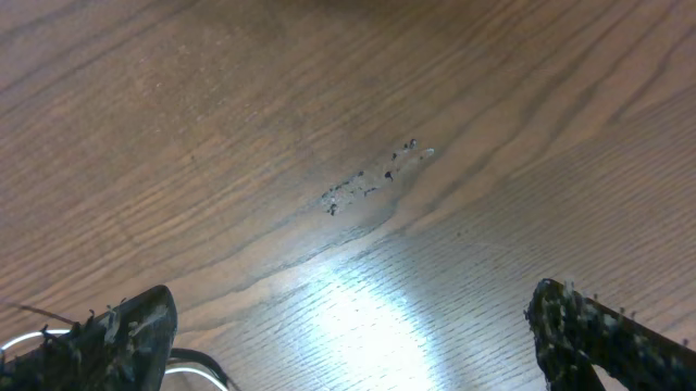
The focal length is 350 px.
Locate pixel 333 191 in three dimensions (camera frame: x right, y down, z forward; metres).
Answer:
(-0.008, -0.001, 0.234)

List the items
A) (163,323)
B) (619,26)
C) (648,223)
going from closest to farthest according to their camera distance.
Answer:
(163,323) → (619,26) → (648,223)

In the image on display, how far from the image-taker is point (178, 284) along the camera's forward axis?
24.7cm

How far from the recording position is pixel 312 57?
217 millimetres

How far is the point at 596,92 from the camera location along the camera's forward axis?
0.728 feet

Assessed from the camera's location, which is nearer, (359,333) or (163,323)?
(163,323)

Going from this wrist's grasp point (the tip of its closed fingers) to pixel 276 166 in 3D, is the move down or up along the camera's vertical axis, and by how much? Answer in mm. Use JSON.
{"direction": "up", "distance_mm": 53}

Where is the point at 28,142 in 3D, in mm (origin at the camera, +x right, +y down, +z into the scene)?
(-205, -33, 227)

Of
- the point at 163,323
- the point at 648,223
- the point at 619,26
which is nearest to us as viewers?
the point at 163,323

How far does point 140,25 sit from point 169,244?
141 mm

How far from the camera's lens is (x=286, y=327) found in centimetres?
25.4

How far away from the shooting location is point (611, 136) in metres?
0.228

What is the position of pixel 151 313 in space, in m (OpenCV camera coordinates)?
(-0.045, 0.028, 0.082)

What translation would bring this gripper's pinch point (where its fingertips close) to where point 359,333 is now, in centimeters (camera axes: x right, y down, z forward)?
(1.1, 6.7, 16.1)

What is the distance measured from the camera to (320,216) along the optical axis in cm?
23.7

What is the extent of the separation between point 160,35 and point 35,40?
0.077 m

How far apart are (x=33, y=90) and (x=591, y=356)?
30.4 centimetres

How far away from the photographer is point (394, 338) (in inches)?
10.09

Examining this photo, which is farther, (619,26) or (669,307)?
(669,307)

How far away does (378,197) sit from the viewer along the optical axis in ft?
0.771

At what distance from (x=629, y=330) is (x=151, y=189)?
0.816 feet

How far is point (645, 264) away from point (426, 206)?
162 millimetres

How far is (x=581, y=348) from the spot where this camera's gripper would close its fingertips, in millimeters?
55

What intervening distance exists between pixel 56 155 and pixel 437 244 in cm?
26.0

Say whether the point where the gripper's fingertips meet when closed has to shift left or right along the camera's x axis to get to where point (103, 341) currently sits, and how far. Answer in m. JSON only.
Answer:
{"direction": "left", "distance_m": 0.046}

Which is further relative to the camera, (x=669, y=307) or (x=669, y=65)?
(x=669, y=307)

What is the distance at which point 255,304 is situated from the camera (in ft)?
0.822
